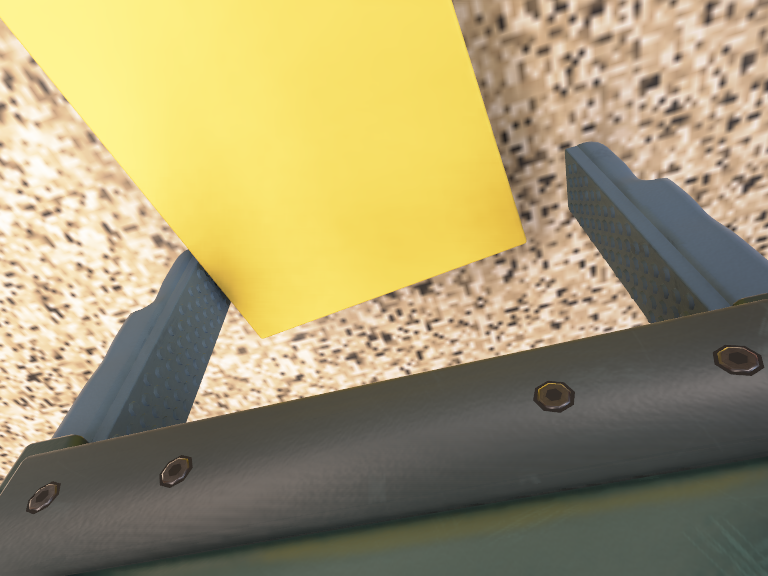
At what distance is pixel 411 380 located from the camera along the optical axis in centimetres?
6.7

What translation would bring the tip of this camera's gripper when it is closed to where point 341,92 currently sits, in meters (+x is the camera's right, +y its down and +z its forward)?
(-0.010, -0.027, -0.037)

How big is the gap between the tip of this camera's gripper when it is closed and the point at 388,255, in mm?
14

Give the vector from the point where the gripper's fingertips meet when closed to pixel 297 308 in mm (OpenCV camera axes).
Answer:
(-28, 26, 2)

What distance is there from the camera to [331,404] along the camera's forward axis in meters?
0.07

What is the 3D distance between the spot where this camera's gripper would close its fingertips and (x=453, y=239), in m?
0.02

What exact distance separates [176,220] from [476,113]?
85 mm

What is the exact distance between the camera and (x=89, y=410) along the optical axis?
10.2 centimetres

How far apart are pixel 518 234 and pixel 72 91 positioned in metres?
0.12

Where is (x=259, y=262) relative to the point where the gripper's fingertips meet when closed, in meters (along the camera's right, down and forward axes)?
(-0.037, 0.012, -0.009)

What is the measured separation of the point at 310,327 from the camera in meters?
0.20

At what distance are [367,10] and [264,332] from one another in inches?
3.88

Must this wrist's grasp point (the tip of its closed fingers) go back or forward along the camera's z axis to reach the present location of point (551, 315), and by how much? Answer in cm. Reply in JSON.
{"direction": "forward", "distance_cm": 4.4}

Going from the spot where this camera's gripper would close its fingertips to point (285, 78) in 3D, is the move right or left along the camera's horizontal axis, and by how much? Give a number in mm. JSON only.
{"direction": "left", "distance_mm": 23}

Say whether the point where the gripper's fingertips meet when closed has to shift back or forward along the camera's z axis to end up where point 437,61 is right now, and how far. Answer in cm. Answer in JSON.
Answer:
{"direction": "back", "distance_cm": 4.1}

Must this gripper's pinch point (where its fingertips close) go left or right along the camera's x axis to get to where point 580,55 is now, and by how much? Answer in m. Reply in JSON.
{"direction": "right", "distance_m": 0.056}

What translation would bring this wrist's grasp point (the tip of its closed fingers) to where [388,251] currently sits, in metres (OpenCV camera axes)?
(0.001, 0.009, -0.011)

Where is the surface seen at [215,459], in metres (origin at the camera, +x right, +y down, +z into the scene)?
(-0.023, 0.023, 0.065)

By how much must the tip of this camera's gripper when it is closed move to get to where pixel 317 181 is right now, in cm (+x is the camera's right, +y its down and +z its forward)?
(-1.8, -0.9, -2.4)

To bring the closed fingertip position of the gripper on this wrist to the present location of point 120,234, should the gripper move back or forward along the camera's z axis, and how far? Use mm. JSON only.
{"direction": "forward", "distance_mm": 19}
